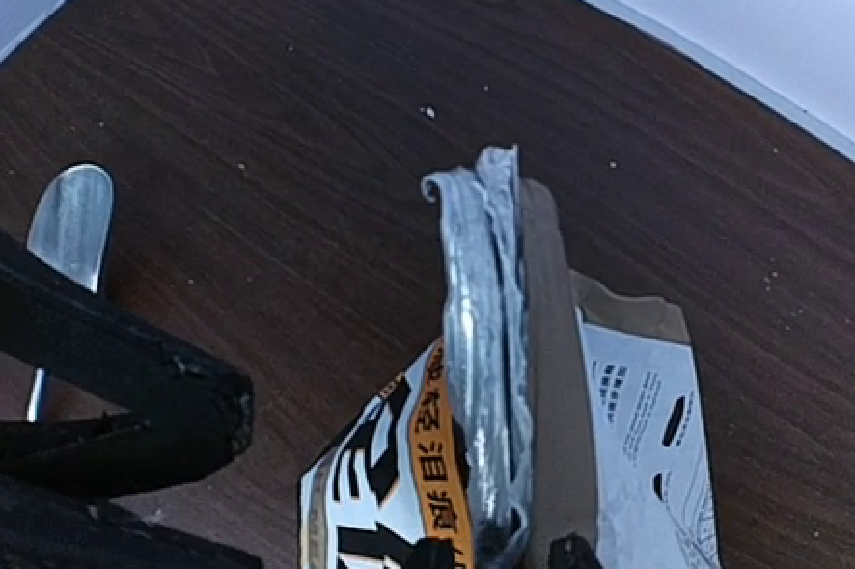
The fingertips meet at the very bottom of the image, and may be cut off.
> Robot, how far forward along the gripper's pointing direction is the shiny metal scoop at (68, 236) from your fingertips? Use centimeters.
I'd say 25.1 centimeters.
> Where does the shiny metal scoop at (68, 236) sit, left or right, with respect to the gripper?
That's left.
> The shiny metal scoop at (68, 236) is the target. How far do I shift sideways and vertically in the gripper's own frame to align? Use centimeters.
Move the gripper 26.6 centimeters to the left and 6.6 centimeters down.
